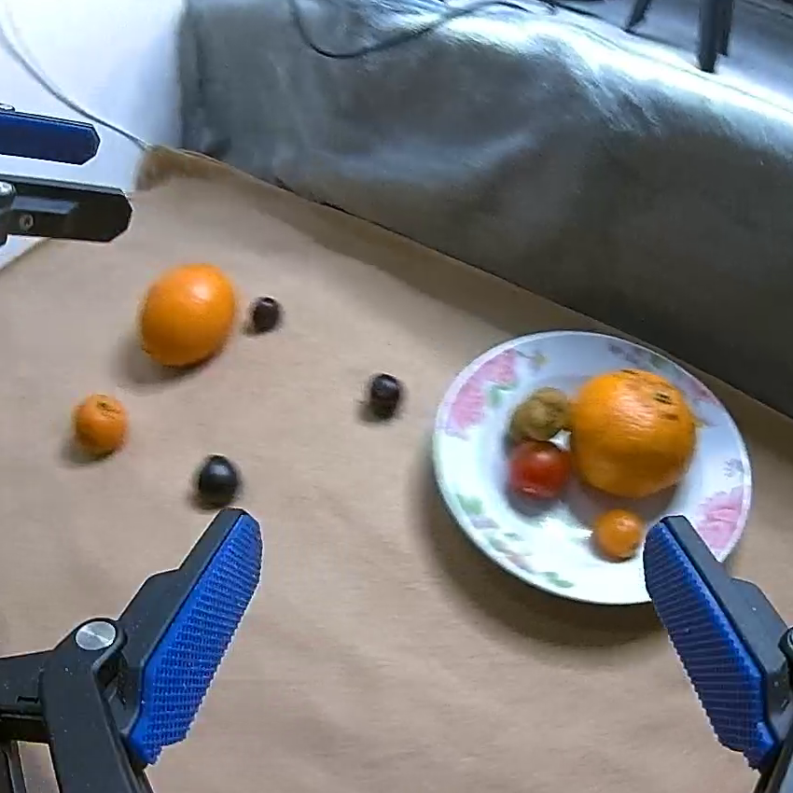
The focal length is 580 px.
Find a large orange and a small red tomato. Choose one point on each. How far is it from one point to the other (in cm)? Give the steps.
Large orange: pixel (633, 420), depth ≈ 27.8 cm
Small red tomato: pixel (539, 466), depth ≈ 29.5 cm
Offset in the image plane ≈ 5.2 cm
Depth offset = 29.5 − 27.8 = 1.7 cm
Straight-line distance = √(offset in the image plane² + depth offset²) = √(5.2² + 1.7²) = 5.5 cm
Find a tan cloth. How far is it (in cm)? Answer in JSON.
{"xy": [482, 778], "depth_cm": 20.5}
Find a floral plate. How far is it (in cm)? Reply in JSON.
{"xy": [545, 546], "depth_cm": 28.2}
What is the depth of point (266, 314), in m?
0.389
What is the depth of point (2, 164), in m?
0.379
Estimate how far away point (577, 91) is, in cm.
29.6
